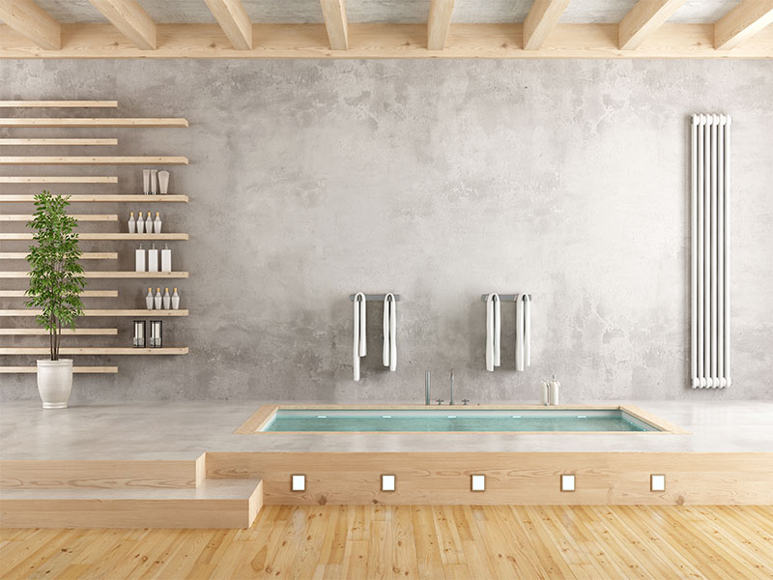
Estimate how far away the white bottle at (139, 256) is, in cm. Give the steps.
Endpoints: (140, 244), (140, 272)
True size ≈ 21.9 cm
Apparent size = 272 − 244 = 28 px
Focal length ≈ 750 px
Distance = focal length × true size ÷ apparent size = 750 × 21.9 ÷ 28 = 586.6 cm
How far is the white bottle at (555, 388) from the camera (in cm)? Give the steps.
Endpoints: (554, 374), (554, 405)
True size ≈ 23.6 cm
Apparent size = 405 − 374 = 31 px
Distance = focal length × true size ÷ apparent size = 750 × 23.6 ÷ 31 = 571.0 cm
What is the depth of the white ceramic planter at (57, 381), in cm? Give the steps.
Endpoints: (55, 360), (55, 409)
True size ≈ 36.8 cm
Apparent size = 409 − 360 = 49 px
Distance = focal length × true size ÷ apparent size = 750 × 36.8 ÷ 49 = 563.3 cm
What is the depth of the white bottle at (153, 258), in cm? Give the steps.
Endpoints: (152, 244), (152, 272)
True size ≈ 22.0 cm
Apparent size = 272 − 244 = 28 px
Distance = focal length × true size ÷ apparent size = 750 × 22.0 ÷ 28 = 589.3 cm
